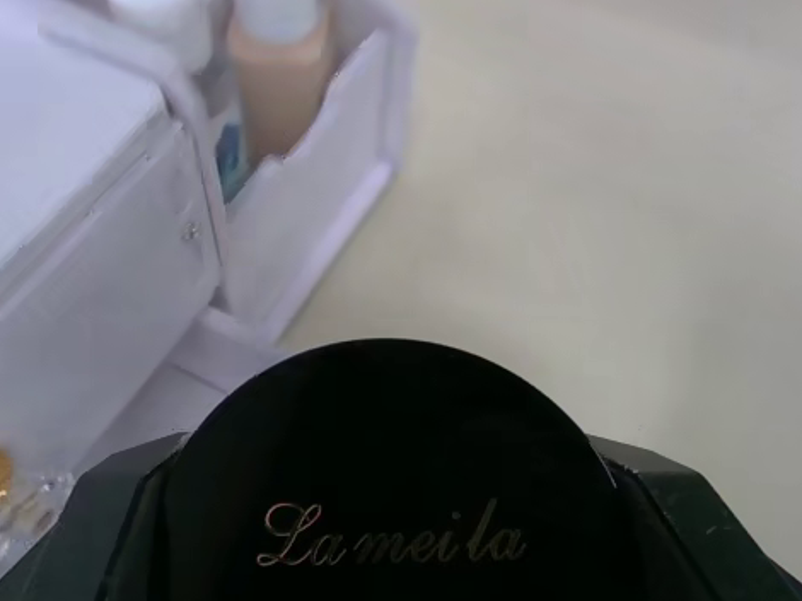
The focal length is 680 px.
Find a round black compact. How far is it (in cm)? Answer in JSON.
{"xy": [403, 560], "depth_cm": 6.9}
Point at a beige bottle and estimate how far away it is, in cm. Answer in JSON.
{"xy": [278, 36], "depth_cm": 19.5}
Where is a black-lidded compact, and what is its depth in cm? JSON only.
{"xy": [388, 591], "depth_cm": 6.9}
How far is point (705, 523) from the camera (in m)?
0.066
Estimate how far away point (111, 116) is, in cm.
12.4
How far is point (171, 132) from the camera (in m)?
0.125
